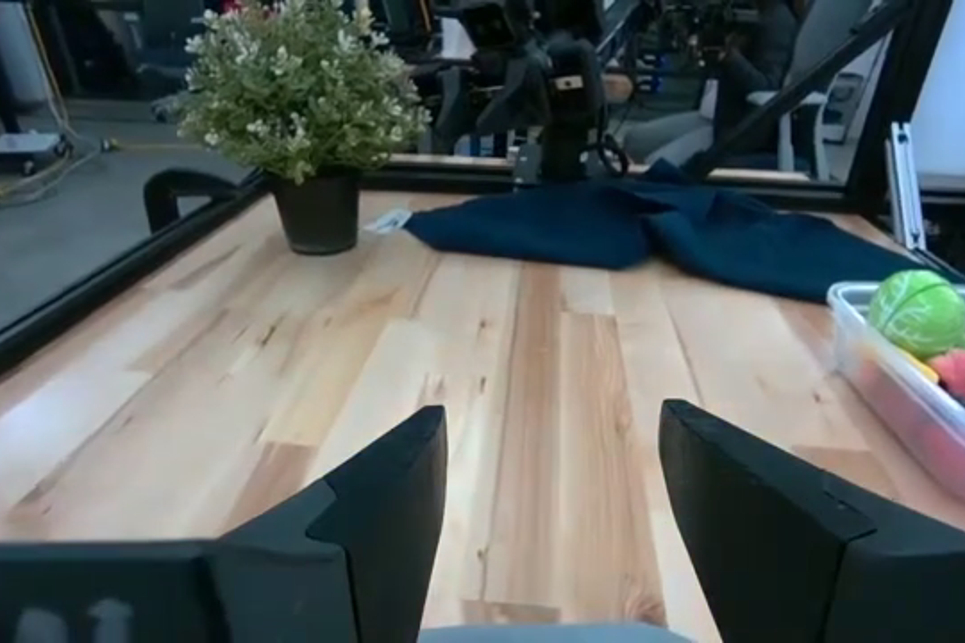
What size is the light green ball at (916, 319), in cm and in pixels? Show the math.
Physical span ~ 4.5 cm
Edge pixels: (899, 345), (943, 279)
Span in pixels = sqrt((943 - 899)**2 + (345 - 279)**2) = 79 px
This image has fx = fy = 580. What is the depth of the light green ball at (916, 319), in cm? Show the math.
Distance = focal length * physical span / span in pixels = 580 * 4.5 / 79 = 33.0 cm
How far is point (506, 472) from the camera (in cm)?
30.9
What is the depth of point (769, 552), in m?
0.070
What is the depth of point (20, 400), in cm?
34.7
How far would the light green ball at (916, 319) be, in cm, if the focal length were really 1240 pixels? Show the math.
Distance = focal length * physical span / span in pixels = 1240 * 4.5 / 79 = 70.6 cm
